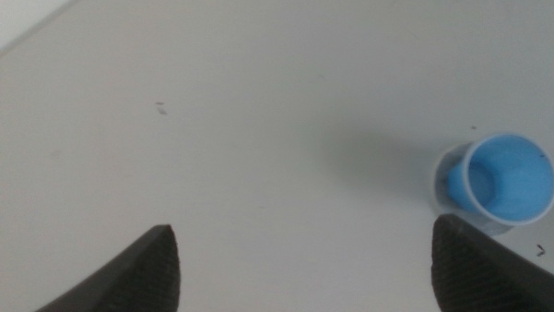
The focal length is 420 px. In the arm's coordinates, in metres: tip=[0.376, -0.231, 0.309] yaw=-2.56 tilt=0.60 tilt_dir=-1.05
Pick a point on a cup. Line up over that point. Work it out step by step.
Cup: at (502, 177)
Going straight down, the gripper lands at: (292, 247)
Error right in the picture ≈ 0.197 m
Error up in the picture ≈ 0.058 m
Picture right, in the arm's axes = (cos(yaw), sin(yaw)) = (cos(-2.56), sin(-2.56)) = (-0.836, -0.549)
Picture up, in the arm's axes = (-sin(yaw), cos(yaw)) = (0.549, -0.836)
Move = error right · picture right + error up · picture up = 0.197 · (-0.836, -0.549) + 0.058 · (0.549, -0.836) = (-0.133, -0.157) m
Goal = tip + move = (0.376, -0.231) + (-0.133, -0.157) = (0.243, -0.388) m
Length of the move = √((-0.133)² + (-0.157)²) = 0.206 m
Lined up to begin with (within 0.02 m)? 0.206 ≥ 0.02, so no
